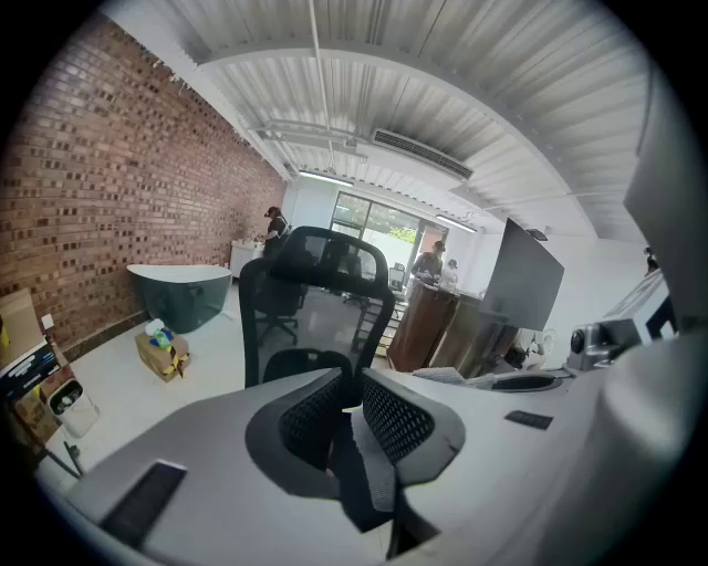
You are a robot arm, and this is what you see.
**Estimate how far from the lens the point at (387, 199) is.**
3.94 m

**The point at (387, 199) from the chair seen at (314, 305), distance?**
4.18 m

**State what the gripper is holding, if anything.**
It doesn't appear to be holding anything.

**Depth-wise, how much farther is the point at (477, 220) than the chair seen at (314, 305)?**
2.93 m

**What's the spatial distance between the point at (500, 352) and the point at (249, 251)?**
3.41 m

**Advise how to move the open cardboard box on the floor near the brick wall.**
Support it from underneath, keeping it upright.

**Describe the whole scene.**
This is a bright room with a brick wall on the left, a corrugated ceiling and large windows at the back. A black mesh office chair stands in the middle, with a dark green tub with a white interior and some cardboard boxes to the left. A few people are in the background, and there is a large dark panel and a cluttered work surface on the right.

